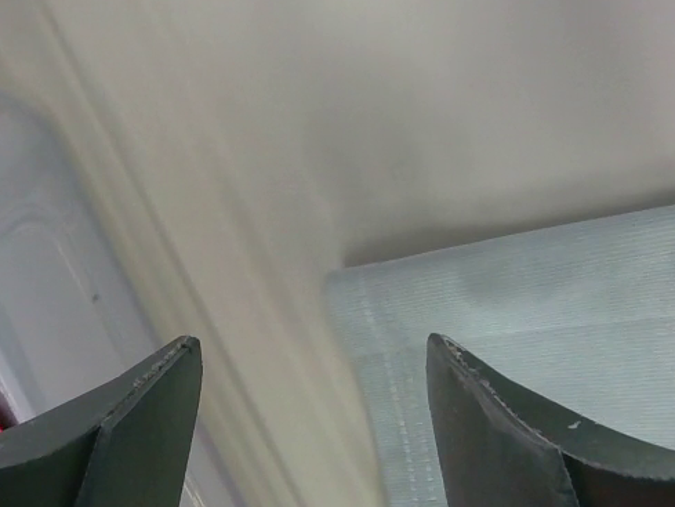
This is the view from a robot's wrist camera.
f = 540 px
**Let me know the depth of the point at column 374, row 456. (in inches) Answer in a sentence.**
The camera is separated from the point at column 374, row 456 by 8.2 in.

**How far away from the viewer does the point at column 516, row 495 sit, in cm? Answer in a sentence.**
The point at column 516, row 495 lies at roughly 8.1 cm from the camera.

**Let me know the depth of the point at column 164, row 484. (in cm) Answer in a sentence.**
From the viewpoint of this photo, the point at column 164, row 484 is 11.0 cm away.

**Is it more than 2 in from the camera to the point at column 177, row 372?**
yep

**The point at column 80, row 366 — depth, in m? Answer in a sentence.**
The camera sees the point at column 80, row 366 at a depth of 0.270 m.

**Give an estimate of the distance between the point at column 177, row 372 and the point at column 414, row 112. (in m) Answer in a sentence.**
Between the point at column 177, row 372 and the point at column 414, row 112, the distance is 0.107 m.

